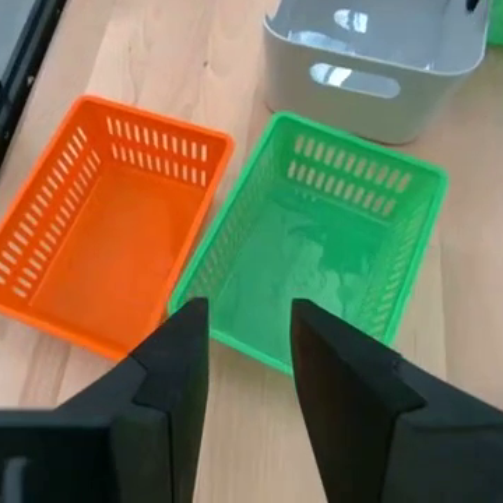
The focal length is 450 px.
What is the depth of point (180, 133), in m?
0.294
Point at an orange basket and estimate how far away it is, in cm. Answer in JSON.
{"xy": [80, 263], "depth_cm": 31.4}
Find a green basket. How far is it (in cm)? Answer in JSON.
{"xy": [319, 235], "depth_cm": 31.7}
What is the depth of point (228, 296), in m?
0.301
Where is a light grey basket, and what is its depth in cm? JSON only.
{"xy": [393, 49], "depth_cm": 38.2}
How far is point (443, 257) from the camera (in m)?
0.306
